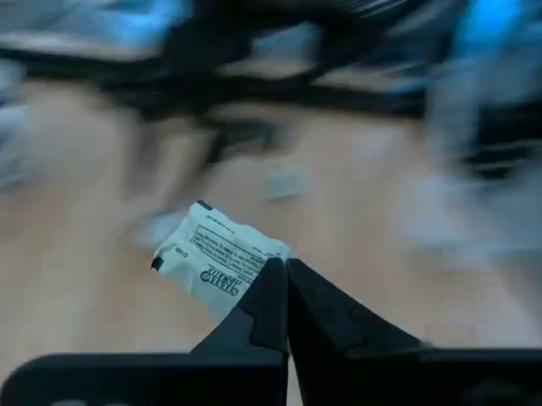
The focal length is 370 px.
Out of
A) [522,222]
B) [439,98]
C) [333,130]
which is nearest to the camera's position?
[522,222]

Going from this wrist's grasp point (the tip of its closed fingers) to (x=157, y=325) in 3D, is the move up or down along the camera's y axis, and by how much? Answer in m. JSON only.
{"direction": "down", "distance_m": 0.075}

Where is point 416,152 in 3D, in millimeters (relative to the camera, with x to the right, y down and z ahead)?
(201, -70, 524)

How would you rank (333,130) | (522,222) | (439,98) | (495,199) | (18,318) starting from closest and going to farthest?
(18,318), (522,222), (495,199), (333,130), (439,98)

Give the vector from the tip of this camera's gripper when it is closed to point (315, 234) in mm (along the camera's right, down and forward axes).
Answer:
(42, 11, 267)

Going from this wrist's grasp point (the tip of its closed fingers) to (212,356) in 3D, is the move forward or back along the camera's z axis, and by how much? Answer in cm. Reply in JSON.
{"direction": "back", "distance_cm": 7.4}

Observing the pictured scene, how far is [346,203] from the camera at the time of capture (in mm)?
419

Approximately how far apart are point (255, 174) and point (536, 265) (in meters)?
0.312

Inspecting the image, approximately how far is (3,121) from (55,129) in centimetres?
13.0

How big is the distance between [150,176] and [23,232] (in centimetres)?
13.7

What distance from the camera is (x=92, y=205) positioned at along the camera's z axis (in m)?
0.354

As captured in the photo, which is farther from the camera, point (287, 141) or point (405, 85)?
point (405, 85)

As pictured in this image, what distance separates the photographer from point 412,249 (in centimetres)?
38.3

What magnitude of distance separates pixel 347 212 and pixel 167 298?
0.701 feet

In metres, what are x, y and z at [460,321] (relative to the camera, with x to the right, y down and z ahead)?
(0.164, 0.104, 0.327)

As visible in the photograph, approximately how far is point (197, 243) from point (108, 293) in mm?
210

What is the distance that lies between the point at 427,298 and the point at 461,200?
157mm

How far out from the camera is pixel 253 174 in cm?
43.2

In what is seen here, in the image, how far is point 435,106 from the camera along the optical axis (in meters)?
0.597

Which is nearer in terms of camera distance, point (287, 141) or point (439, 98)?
point (287, 141)

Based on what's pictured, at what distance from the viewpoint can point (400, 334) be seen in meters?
0.065

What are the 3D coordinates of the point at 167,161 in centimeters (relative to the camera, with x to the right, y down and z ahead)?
(-12.2, -4.9, 42.4)

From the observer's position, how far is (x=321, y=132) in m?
0.524

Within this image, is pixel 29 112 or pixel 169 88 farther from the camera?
pixel 29 112

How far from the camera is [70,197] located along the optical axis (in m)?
0.357

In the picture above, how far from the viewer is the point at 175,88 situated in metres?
0.307

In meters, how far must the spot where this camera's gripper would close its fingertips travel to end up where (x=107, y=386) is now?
0.078
